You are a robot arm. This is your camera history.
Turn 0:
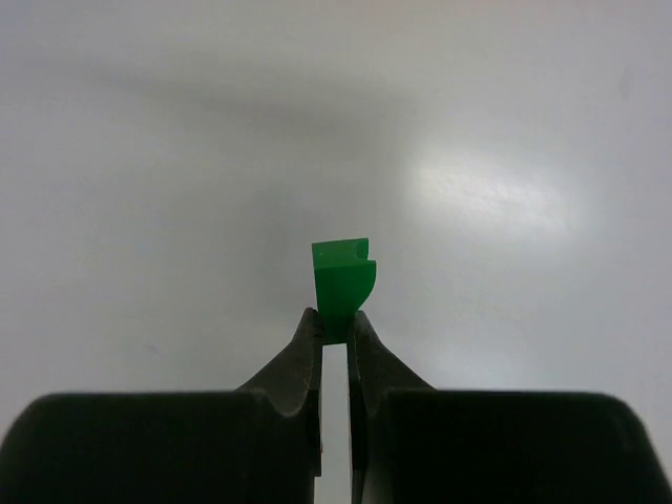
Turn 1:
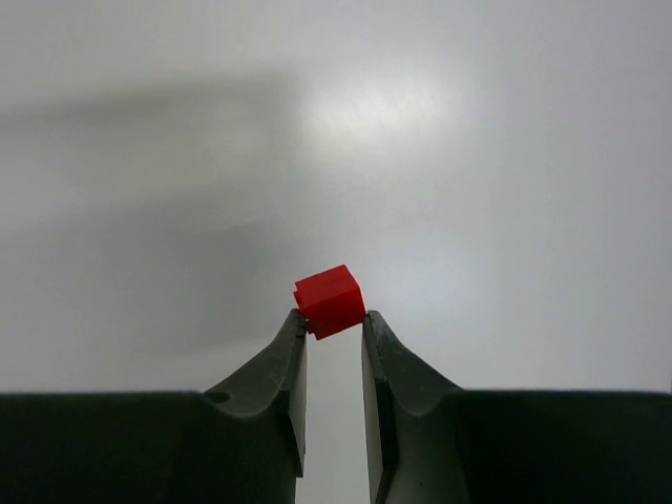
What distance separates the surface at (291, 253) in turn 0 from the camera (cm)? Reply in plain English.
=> I'd estimate 25.0 cm.
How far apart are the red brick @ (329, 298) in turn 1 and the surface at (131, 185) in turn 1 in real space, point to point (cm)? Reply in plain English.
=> Close to 15.6 cm.
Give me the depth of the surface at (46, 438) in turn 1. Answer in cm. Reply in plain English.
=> I'd say 3.2 cm.
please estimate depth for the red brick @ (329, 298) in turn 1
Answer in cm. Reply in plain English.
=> Around 13.0 cm.
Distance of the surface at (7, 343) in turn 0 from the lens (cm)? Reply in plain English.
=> 28.2 cm from the camera.
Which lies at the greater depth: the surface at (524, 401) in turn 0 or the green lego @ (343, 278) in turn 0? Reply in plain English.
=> The green lego @ (343, 278) in turn 0 is further away.
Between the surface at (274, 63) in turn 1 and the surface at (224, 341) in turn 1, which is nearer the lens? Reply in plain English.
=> The closer one is the surface at (274, 63) in turn 1.
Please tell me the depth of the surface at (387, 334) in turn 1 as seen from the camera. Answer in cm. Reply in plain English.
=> Estimated at 11.5 cm.
